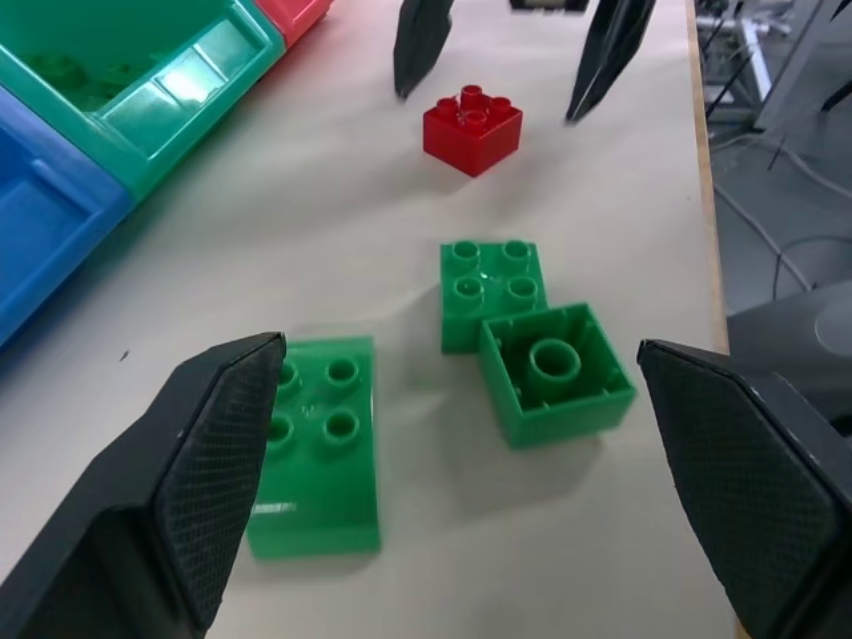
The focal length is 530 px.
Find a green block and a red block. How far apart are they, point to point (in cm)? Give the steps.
Green block: at (314, 505), depth ≈ 11.6 cm
Red block: at (471, 132), depth ≈ 21.2 cm
Difference in the image plane ≈ 12.5 cm
Depth difference = 21.2 − 11.6 = 9.6 cm
Total distance = √(difference in the image plane² + depth difference²) = √(12.5² + 9.6²) = 15.8 cm
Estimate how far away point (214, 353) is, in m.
0.083
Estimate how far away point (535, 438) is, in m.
0.137
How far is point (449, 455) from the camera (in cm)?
13.8
